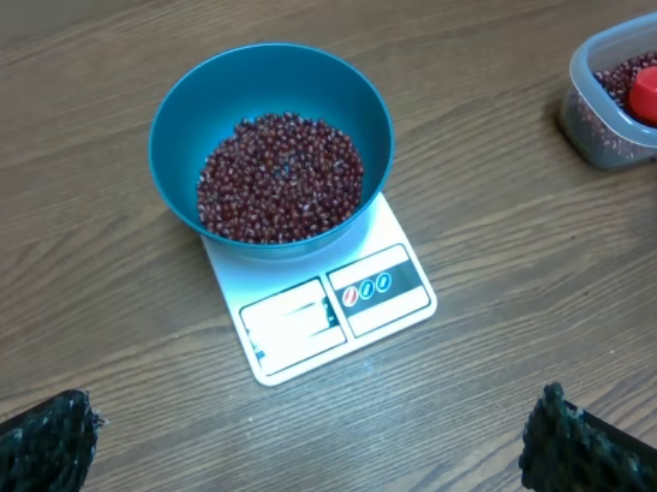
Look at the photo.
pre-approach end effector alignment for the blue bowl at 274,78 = Left by 3.5 centimetres; up by 3.8 centimetres.
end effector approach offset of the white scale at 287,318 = 22.3 centimetres.
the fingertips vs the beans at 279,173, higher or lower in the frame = Lower.
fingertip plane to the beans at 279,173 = 28.8 centimetres.
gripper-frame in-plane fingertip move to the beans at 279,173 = Left by 3.2 centimetres; down by 3.0 centimetres.
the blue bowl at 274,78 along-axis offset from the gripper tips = 31.9 centimetres.
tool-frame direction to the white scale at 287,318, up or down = Down.
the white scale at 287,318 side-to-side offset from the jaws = Left by 2.4 centimetres.
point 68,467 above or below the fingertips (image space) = Below.
